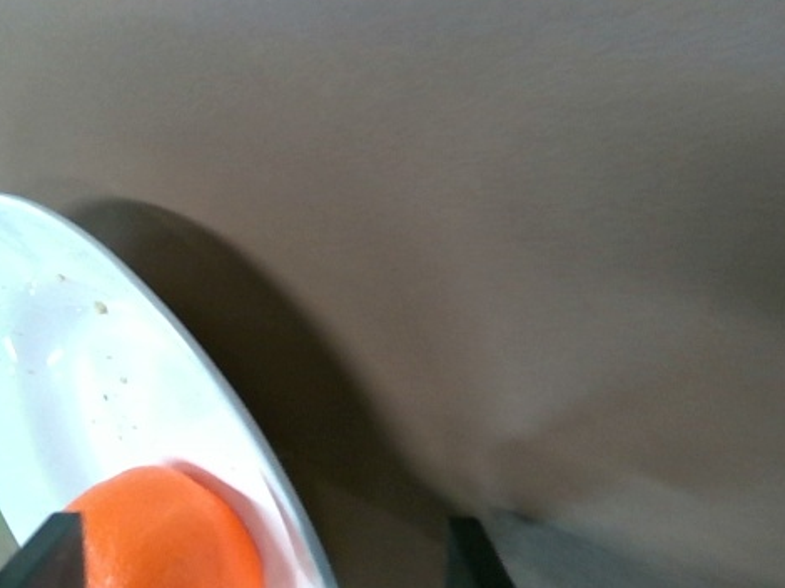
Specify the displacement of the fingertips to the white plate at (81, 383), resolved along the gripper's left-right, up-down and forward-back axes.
left: 0.076 m; up: 0.019 m; forward: 0.082 m
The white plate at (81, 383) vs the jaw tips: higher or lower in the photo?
higher
